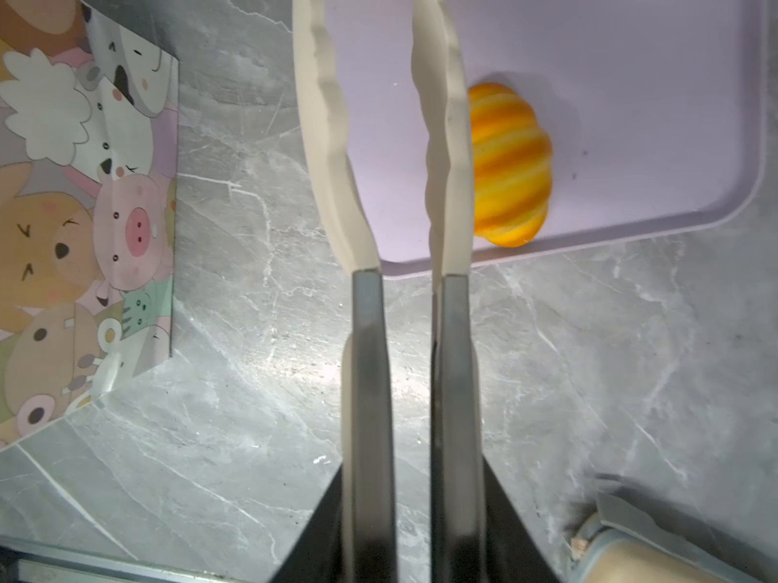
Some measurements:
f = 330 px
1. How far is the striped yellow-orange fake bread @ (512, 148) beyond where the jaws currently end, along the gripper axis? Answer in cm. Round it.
13 centimetres
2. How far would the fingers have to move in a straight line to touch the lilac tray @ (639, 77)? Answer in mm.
251 millimetres
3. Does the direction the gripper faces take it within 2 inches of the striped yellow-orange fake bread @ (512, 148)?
no
